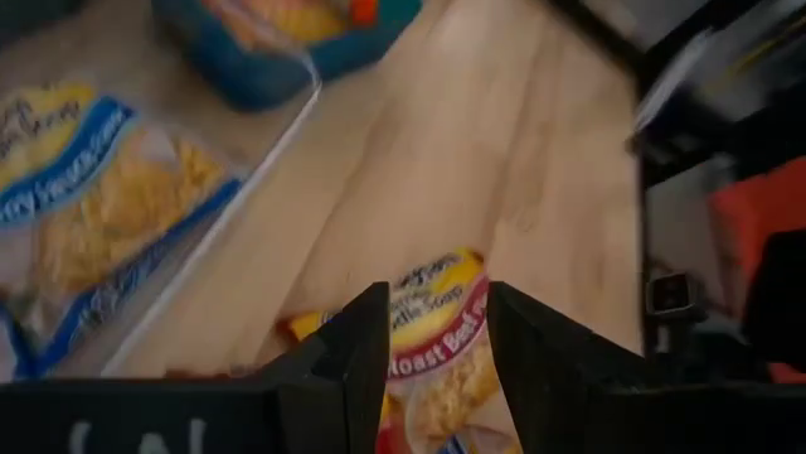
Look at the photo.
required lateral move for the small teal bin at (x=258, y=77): left
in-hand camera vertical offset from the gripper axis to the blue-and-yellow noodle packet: 0.8 cm up
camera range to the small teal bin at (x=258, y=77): 26.8 cm
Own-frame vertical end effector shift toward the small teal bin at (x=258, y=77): up
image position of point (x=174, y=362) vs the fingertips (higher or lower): lower
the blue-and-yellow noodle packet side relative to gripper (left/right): left
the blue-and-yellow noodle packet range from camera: 20.2 cm
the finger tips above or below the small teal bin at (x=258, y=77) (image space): below
